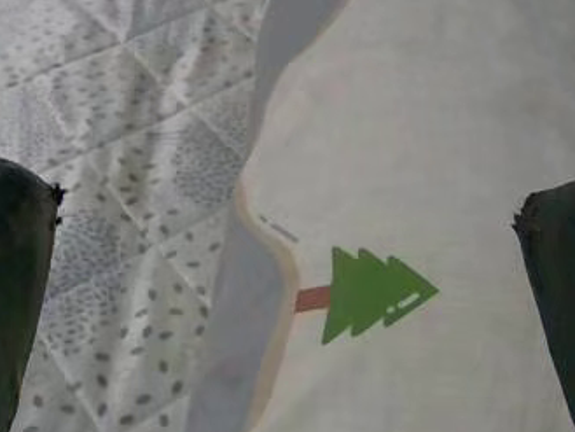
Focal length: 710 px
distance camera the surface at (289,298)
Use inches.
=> Roughly 12.7 inches from the viewpoint.
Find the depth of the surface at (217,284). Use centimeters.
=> I'd estimate 37.3 centimeters.
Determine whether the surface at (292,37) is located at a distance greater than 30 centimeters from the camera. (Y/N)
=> Y
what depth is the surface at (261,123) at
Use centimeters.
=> The camera is 41.1 centimeters from the surface at (261,123).
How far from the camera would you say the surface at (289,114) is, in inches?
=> Looks like 15.3 inches.
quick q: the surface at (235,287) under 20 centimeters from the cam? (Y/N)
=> N
